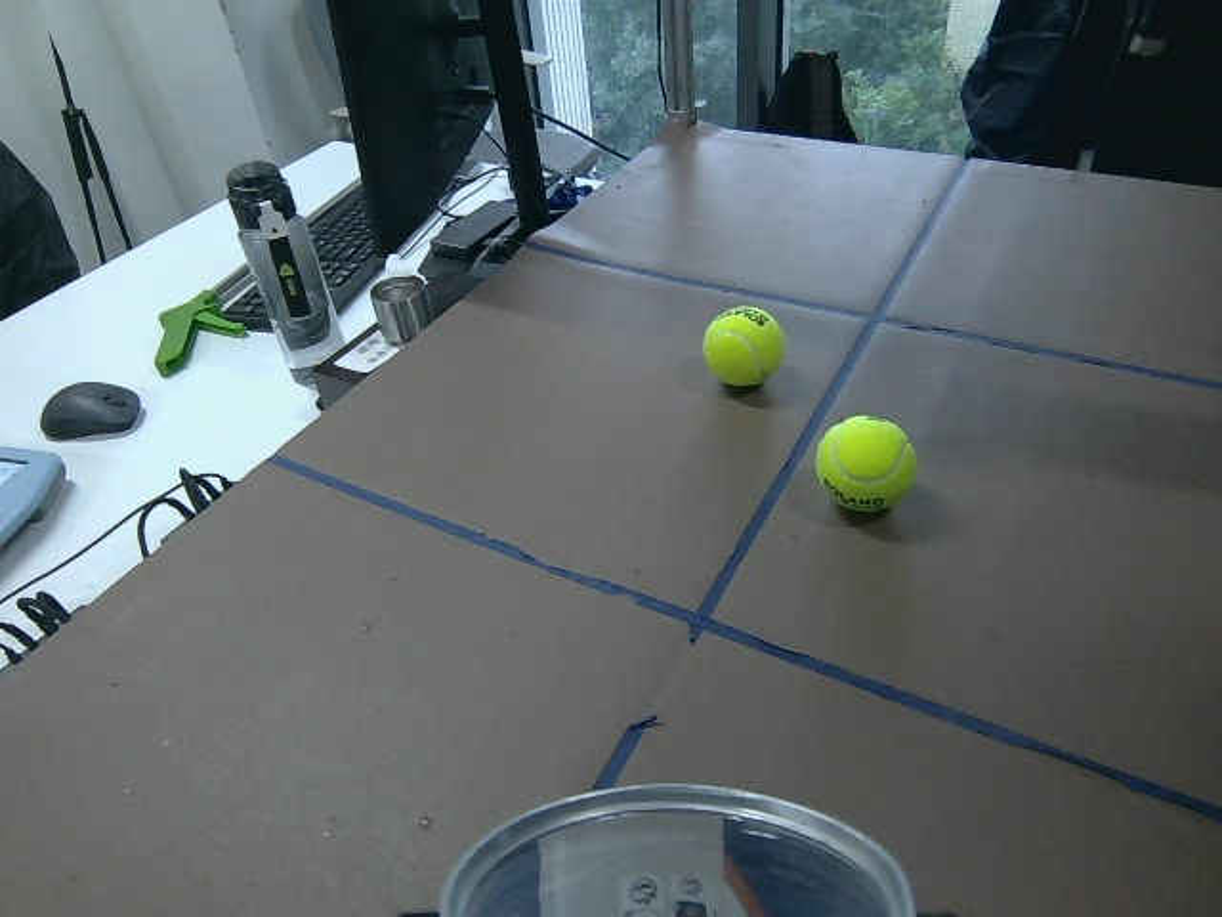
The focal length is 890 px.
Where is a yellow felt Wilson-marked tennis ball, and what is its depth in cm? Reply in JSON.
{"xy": [863, 457], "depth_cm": 60.9}
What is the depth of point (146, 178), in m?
2.39
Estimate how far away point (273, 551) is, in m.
0.66
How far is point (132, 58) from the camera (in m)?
2.15
